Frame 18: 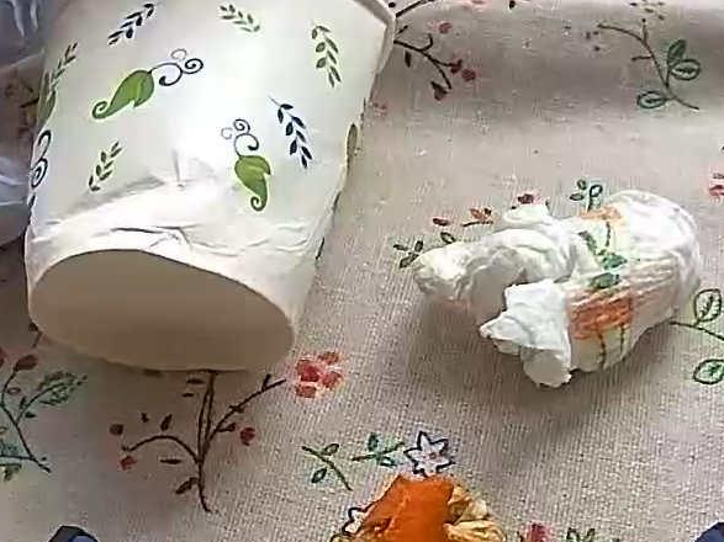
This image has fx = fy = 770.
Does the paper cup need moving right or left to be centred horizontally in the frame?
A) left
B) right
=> B)
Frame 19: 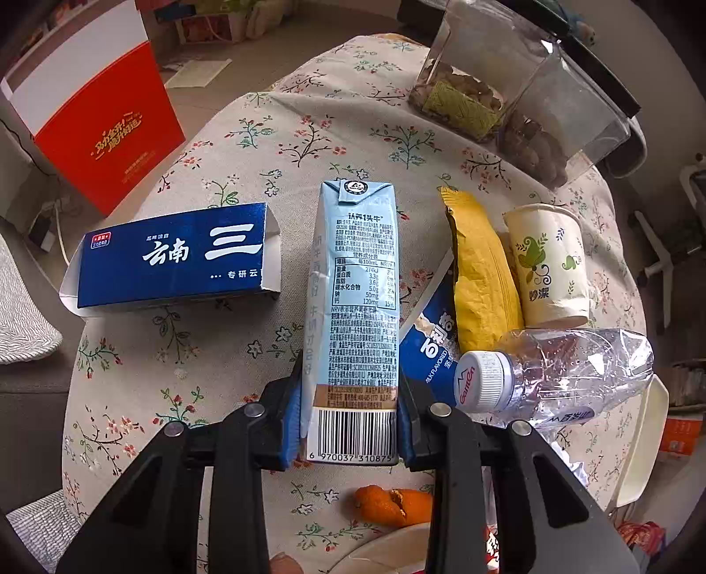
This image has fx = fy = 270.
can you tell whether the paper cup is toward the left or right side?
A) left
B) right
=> B)
